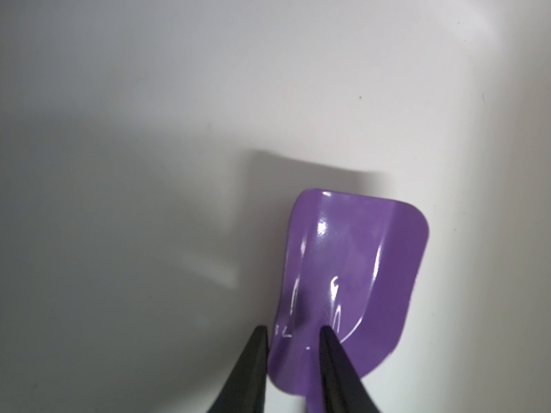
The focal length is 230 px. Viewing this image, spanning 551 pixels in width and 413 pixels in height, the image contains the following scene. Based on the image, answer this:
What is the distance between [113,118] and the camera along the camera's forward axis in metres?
0.09

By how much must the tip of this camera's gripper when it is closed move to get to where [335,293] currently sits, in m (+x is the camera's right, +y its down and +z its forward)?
(0.020, -0.013, 0.009)

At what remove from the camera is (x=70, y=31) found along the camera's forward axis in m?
0.08

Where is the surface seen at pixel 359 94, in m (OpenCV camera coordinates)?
(0.044, -0.054, 0.117)

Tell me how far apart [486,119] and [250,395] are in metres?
0.21

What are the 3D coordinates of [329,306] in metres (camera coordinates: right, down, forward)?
(0.025, 0.042, 0.103)

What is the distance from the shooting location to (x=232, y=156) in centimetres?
10.0

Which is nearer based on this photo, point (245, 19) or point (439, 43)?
point (245, 19)

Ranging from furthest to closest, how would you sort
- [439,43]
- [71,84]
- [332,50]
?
[439,43] → [332,50] → [71,84]

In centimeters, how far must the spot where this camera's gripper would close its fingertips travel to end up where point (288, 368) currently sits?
1.3

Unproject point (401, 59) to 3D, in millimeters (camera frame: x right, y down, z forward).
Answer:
(72, -78, 126)

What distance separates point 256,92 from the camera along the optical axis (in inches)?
4.01

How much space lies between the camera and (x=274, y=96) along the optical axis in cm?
10.4

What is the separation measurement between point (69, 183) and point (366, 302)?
0.13m

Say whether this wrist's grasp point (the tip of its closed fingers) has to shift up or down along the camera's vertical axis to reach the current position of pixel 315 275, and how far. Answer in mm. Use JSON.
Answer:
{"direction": "up", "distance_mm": 22}

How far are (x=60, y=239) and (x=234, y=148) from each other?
0.219ft

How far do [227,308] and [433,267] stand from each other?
12.3 centimetres

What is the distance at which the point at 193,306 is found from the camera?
98mm

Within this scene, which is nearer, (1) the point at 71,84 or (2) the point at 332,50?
(1) the point at 71,84

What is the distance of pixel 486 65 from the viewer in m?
0.15

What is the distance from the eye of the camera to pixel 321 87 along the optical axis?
11.1cm

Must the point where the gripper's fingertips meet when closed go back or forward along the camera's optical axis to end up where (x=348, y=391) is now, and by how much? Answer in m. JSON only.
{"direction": "back", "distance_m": 0.034}

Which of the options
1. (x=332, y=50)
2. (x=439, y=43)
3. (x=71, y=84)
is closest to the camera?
(x=71, y=84)

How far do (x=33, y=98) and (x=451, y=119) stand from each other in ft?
0.66

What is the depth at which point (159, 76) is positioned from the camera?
9.2cm

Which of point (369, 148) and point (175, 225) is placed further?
point (369, 148)

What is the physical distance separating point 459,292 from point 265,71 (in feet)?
0.56
